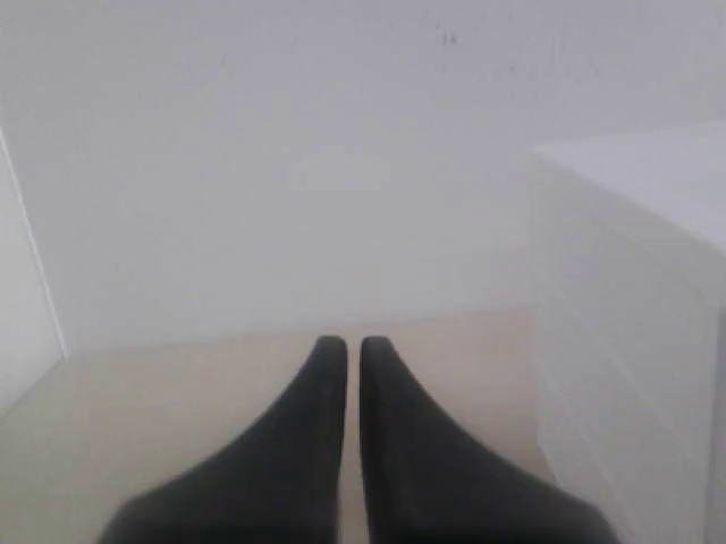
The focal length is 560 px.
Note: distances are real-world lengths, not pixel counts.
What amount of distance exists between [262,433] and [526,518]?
0.128ft

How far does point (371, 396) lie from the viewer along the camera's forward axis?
0.286 feet

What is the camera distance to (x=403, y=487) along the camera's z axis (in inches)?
2.33

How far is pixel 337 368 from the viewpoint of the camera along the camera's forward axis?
100 millimetres

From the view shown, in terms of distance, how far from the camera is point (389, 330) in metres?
0.627

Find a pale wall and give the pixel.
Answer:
(285, 170)

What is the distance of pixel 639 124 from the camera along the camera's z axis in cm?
55.7

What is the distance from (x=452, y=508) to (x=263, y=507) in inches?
0.72

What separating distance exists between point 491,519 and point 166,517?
0.030 metres

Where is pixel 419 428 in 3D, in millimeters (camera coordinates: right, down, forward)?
(8, 25, 77)

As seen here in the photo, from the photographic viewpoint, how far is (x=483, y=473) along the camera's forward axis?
0.064m

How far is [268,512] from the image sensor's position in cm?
5.4

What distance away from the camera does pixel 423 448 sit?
2.80 inches

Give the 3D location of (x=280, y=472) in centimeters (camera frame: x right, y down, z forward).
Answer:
(-0.9, 2.6, 6.5)
